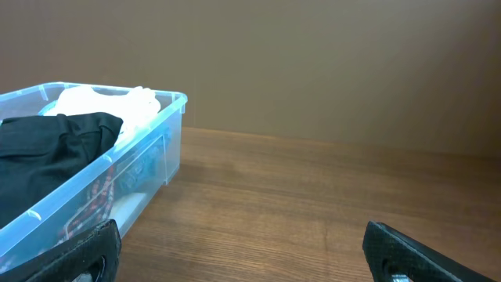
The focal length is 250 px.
Is the white cloth at 135,106 positioned to the left or right of the gripper in this frame?
left
how far forward must the claw go to be level with the container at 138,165
In mm, please.
212 mm
how far the black cloth at 51,145 from gripper fingers
In mm, please.
258 mm
Would a 210 mm advance of the TCP along its approach vector fall short of the white cloth at 135,106?
yep
which way to nudge the arm for the container, left or right
left
